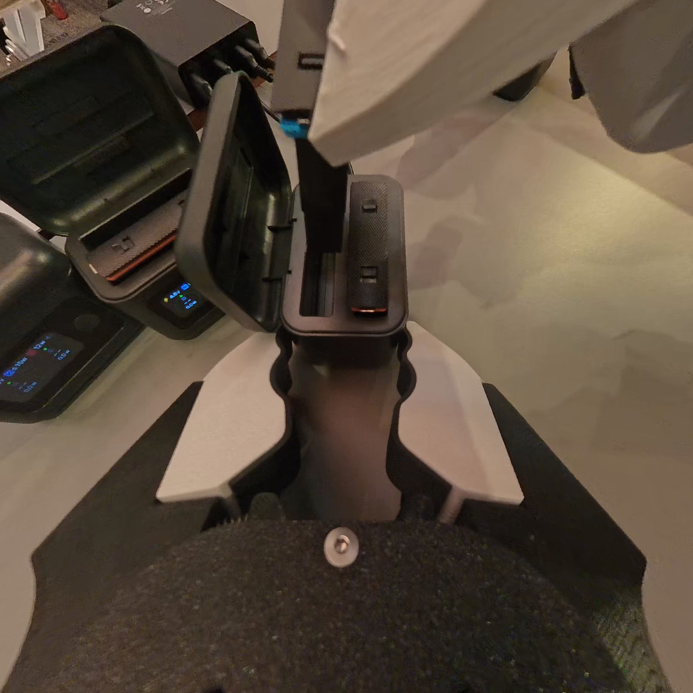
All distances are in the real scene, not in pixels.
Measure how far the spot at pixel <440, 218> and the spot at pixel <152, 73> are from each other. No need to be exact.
15 cm
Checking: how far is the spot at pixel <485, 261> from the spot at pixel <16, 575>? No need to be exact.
27 cm
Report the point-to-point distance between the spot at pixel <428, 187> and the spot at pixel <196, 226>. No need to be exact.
16 cm
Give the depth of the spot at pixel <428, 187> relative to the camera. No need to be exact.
19 cm
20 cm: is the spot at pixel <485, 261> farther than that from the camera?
No
